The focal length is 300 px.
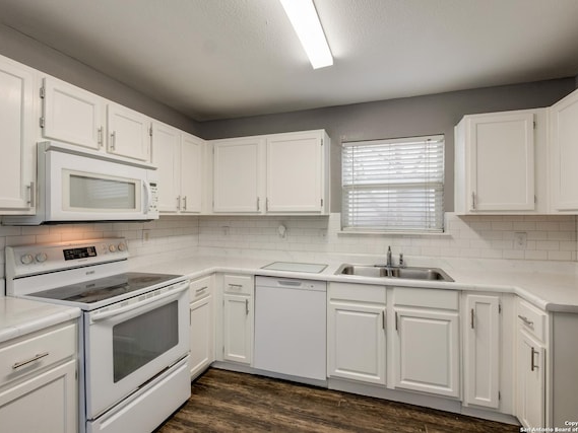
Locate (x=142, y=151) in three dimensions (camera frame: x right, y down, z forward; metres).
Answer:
(-1.11, -0.49, 2.26)

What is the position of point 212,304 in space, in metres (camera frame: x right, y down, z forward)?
(-0.66, 0.76, 2.58)

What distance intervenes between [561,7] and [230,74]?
201cm

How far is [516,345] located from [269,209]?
2.06 metres

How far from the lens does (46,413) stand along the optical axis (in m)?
1.32

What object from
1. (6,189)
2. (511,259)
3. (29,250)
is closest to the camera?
(6,189)

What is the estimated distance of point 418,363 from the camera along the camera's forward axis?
2125 mm

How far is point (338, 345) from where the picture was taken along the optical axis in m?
2.30

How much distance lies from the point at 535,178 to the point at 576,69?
872 mm

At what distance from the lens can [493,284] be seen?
6.62 feet

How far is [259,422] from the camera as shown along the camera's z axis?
6.46 ft

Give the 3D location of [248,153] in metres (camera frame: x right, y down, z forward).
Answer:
(-0.40, -0.61, 2.92)

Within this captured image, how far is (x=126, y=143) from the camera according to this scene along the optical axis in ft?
6.94

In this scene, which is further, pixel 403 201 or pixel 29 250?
pixel 403 201

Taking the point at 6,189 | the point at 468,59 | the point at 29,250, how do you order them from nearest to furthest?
the point at 6,189 → the point at 29,250 → the point at 468,59

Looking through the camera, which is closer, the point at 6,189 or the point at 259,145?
the point at 6,189

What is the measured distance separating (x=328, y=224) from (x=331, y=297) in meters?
0.86

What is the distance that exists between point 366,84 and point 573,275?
216cm

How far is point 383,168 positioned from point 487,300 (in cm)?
140

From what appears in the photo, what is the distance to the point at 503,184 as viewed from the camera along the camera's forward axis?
225 centimetres

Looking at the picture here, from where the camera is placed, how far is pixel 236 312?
101 inches

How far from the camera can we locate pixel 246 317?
2523 millimetres

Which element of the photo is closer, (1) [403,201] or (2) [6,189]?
(2) [6,189]
